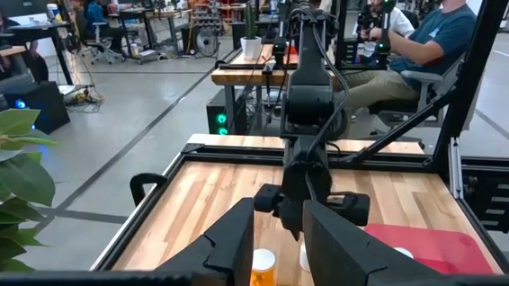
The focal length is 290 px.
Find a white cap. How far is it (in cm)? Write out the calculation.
Location: (264, 257)
Edges: (263, 249), (263, 272)
Size in pixels = 272 - 249 = 23 px
Actual size: about 4.0 cm
Depth = focal length * actual size / size in pixels = 290 * 4.0 / 23 = 50.4 cm
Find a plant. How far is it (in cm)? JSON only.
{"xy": [8, 180], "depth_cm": 16.9}
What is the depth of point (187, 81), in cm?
486.8
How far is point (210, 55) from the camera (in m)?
6.250
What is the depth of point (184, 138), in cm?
304.3
